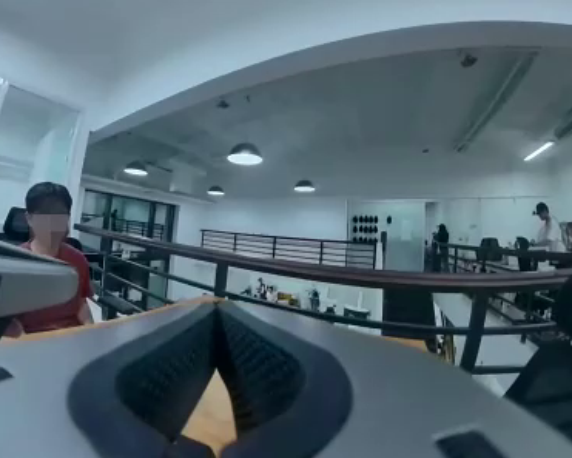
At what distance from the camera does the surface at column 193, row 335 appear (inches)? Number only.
3.3

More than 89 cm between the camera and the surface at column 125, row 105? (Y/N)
Y

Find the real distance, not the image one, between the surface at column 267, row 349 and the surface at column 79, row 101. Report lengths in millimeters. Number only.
3211

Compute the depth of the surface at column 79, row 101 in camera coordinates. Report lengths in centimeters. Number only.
171.9

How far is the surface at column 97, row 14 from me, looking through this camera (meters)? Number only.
1.399

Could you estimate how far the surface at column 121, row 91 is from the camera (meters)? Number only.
1.813

